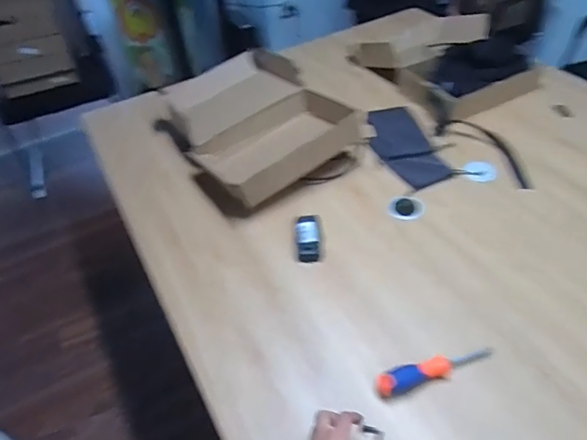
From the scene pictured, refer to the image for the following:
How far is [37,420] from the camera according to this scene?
1441 millimetres

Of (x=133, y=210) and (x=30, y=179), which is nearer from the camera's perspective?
(x=133, y=210)

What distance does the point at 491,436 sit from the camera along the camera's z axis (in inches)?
23.33

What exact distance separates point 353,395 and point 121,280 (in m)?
1.355

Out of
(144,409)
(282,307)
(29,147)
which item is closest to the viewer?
(282,307)

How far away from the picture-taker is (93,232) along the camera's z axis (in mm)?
1967

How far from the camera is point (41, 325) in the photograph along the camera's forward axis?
1729mm

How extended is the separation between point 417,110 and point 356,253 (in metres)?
0.525

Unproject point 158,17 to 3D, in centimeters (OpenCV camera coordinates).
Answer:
(-74.5, -112.2, 252.6)

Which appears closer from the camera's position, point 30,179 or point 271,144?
point 271,144

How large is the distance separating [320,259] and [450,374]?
0.300m

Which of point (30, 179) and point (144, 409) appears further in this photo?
point (30, 179)

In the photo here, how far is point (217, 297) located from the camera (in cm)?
81.0

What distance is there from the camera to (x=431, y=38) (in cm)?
140.3

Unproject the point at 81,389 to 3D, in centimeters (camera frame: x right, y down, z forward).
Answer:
(-71.6, 57.0, 153.8)

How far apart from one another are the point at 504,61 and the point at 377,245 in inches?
27.10

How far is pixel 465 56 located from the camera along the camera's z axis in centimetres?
117.4

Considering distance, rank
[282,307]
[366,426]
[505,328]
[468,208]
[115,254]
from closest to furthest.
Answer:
[366,426]
[505,328]
[282,307]
[468,208]
[115,254]

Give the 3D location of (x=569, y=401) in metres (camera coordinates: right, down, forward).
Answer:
(0.376, 0.247, 0.620)

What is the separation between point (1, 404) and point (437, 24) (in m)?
1.862

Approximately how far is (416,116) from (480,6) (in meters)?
1.395

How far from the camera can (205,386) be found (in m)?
0.686

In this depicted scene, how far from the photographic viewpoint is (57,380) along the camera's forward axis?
161.7 cm
